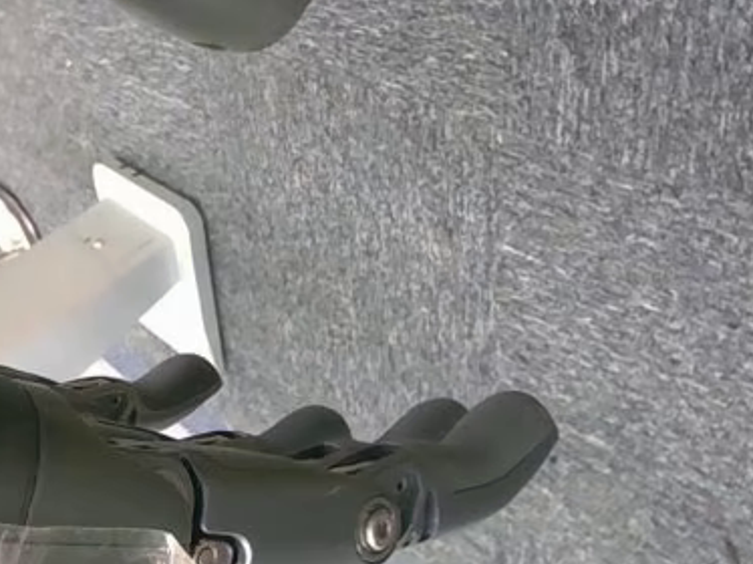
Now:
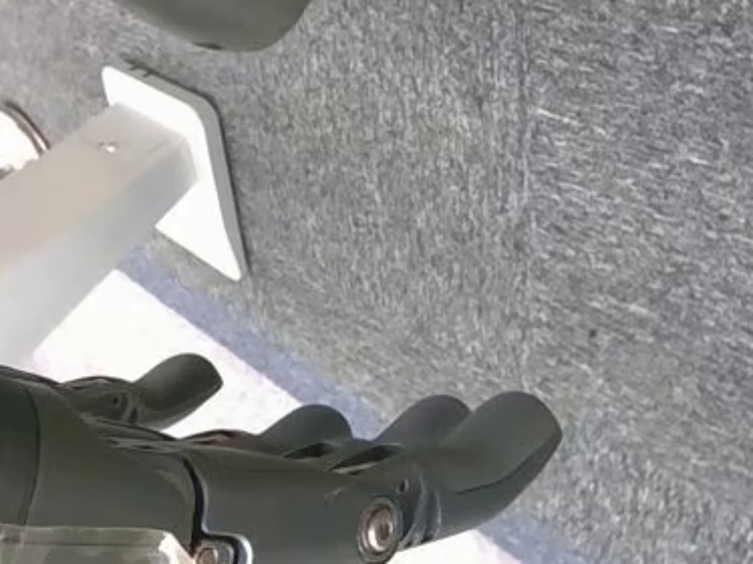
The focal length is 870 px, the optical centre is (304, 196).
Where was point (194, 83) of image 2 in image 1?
[181, 186]
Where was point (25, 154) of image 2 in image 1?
[14, 236]
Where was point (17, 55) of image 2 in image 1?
[11, 140]
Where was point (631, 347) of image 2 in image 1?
[589, 476]
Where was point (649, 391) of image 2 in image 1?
[606, 520]
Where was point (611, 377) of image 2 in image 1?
[570, 503]
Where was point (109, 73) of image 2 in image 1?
[100, 169]
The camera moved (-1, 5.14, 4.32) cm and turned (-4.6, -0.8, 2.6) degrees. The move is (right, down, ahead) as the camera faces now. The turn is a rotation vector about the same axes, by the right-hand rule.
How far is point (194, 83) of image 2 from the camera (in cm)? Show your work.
In image 1: (181, 186)
Lens distortion: small
With the camera's turn undone = (181, 186) rotated by (4.6, 0.8, -2.6) degrees = (191, 121)
Shift in y = 121 − 83 = 38 px
Pixels from centre = 121 − 196 = -75 px
Depth = (focal length × move down − pixels from centre × move ahead) ÷ shift = (870 × 5.14 − (-75) × 4.32) ÷ 38 = (4471.8 − (-324)) ÷ 38 = 4795.8 ÷ 38 = 126.2 cm
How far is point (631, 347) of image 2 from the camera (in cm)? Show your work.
In image 1: (589, 476)
Lens distortion: small
With the camera's turn undone = (589, 476) rotated by (4.6, 0.8, -2.6) degrees = (607, 389)
Shift in y = 389 − 347 = 42 px
Pixels from centre = 389 − 196 = 193 px
Depth = (focal length × move down − pixels from centre × move ahead) ÷ shift = (870 × 5.14 − 193 × 4.32) ÷ 42 = (4471.8 − 833.76) ÷ 42 = 3638.04 ÷ 42 = 86.6 cm
